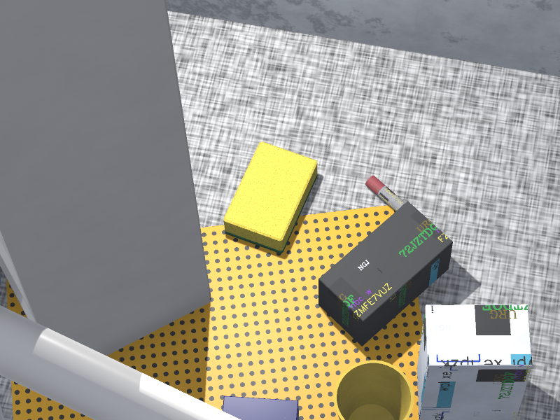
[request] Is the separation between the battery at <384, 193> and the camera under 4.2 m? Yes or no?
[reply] yes
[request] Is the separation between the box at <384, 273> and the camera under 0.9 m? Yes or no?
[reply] no
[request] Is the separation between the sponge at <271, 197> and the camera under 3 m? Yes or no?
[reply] yes
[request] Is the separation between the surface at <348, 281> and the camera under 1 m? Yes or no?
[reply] no
